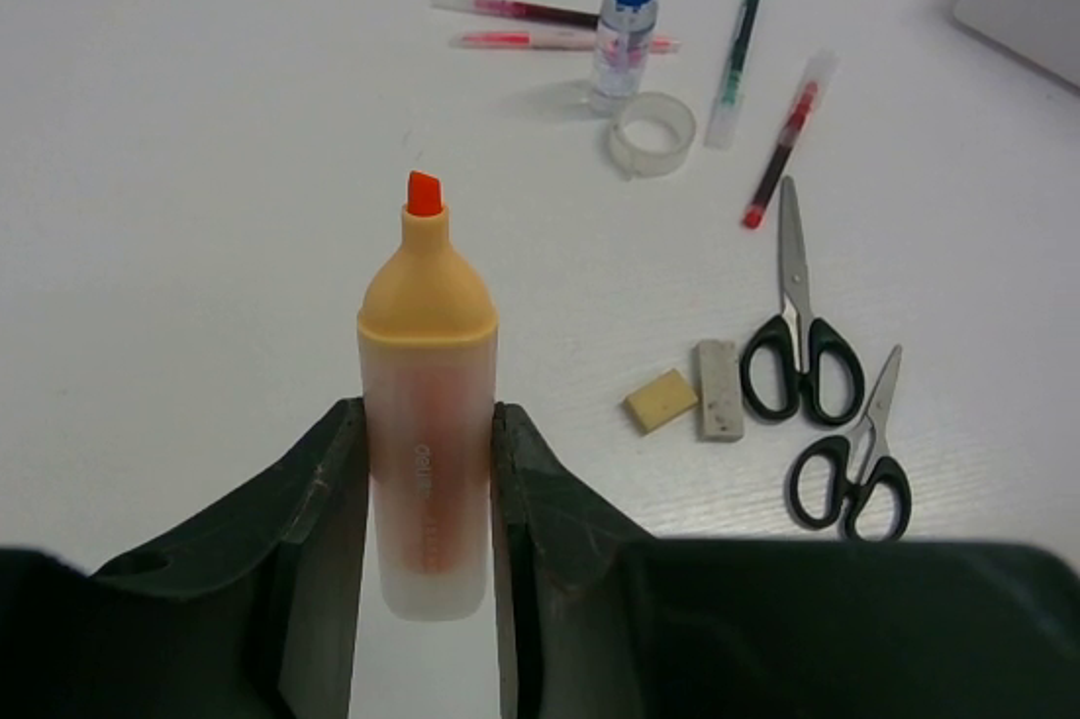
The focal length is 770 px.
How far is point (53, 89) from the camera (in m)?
0.524
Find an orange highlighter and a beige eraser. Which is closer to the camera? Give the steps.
Orange highlighter: pixel (428, 314), depth ≈ 12.7 cm
Beige eraser: pixel (669, 396), depth ≈ 40.3 cm
Depths: 12.7 < 40.3
Answer: orange highlighter
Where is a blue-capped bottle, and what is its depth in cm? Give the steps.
Pixel: (630, 8)
Endpoints: (600, 11), (654, 20)
Apparent size = sqrt((654 - 600)^2 + (20 - 11)^2) = 55 px
Real size ≈ 3.0 cm
Depth = focal length * real size / apparent size = 770 * 3.0 / 55 = 42.0 cm
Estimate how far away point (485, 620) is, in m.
0.376
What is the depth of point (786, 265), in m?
0.436
